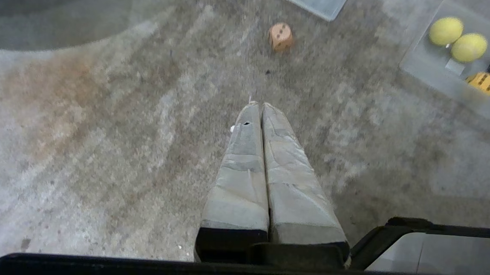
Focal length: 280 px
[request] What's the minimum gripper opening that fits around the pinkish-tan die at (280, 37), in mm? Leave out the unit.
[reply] 55
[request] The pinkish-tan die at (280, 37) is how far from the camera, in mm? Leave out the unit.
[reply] 662
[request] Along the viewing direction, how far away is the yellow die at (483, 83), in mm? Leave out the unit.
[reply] 627
